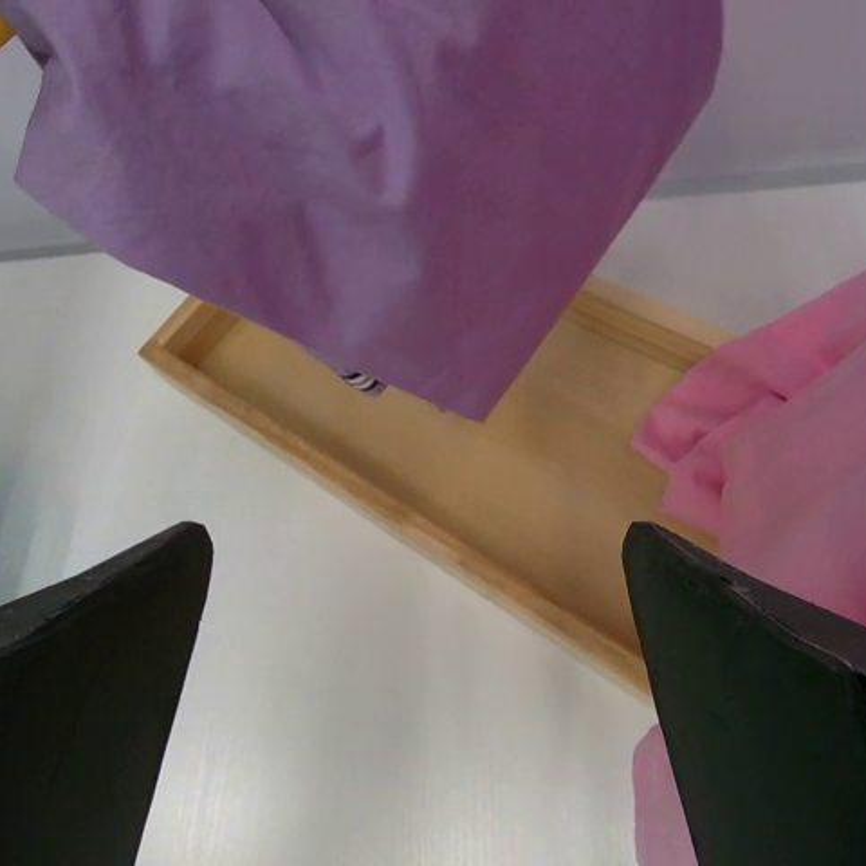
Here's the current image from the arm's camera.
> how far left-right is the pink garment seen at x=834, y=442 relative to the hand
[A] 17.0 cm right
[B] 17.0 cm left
[A]
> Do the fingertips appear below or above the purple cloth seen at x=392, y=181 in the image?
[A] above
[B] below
[B]
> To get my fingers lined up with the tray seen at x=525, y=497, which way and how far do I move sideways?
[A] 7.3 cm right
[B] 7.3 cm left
[A]
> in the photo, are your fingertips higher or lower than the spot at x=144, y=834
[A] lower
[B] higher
[B]
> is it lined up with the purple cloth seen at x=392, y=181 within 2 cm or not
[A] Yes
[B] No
[A]
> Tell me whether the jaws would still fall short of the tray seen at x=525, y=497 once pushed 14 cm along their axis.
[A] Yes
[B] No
[A]
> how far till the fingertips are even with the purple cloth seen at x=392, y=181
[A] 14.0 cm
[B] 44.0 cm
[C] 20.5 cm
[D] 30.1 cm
[A]
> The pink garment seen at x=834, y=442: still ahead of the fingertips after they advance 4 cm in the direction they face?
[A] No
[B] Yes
[B]
